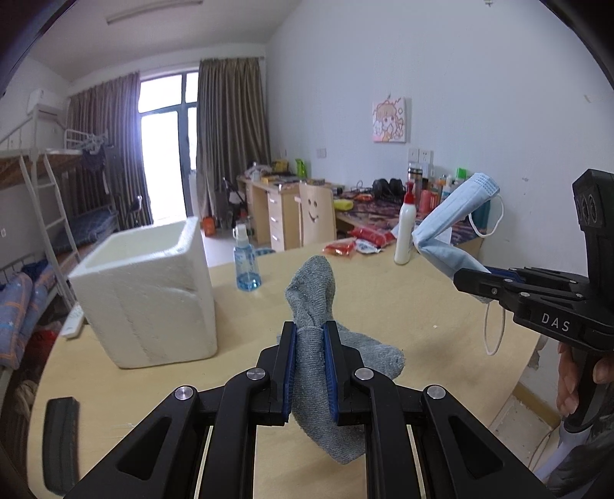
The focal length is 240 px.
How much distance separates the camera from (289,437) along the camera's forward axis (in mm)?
197

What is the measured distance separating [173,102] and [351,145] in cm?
298.0

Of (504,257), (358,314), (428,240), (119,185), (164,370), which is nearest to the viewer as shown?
(428,240)

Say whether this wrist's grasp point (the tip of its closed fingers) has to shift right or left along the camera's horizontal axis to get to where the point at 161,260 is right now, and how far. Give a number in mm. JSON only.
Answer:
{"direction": "left", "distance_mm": 157}

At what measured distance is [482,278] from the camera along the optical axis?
0.143 m

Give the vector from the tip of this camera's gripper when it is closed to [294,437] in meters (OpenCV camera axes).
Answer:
(-0.015, 0.140, 0.067)

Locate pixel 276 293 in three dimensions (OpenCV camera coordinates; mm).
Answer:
(-61, 50, 447)

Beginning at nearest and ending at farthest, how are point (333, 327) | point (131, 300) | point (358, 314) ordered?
point (333, 327) → point (131, 300) → point (358, 314)

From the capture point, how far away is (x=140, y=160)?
8.367 ft

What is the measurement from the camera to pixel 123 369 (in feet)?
0.814

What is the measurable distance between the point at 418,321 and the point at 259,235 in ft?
8.034

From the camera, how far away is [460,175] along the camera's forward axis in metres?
0.917

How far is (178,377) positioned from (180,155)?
371.5 cm

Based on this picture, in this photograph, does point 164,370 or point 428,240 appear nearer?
point 428,240

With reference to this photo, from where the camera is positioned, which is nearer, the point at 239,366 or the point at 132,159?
the point at 239,366

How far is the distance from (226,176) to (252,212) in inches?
43.68

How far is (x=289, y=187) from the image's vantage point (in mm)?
1685

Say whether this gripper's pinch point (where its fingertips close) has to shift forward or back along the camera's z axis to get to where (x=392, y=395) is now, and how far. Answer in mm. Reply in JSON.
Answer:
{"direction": "back", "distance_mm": 67}

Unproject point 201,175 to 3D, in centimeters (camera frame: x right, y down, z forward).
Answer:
(-160.9, -136.3, 308.1)

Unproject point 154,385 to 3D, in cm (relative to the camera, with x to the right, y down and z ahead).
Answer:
(-20.6, 15.8, 23.7)

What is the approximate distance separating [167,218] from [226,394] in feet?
12.984

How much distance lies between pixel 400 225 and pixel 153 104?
12.955 ft

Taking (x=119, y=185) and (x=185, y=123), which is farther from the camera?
(x=185, y=123)

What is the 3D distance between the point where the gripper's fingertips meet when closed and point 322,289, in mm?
24

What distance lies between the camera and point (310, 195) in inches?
44.84

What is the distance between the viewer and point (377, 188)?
1231mm

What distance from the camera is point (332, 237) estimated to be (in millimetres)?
1055
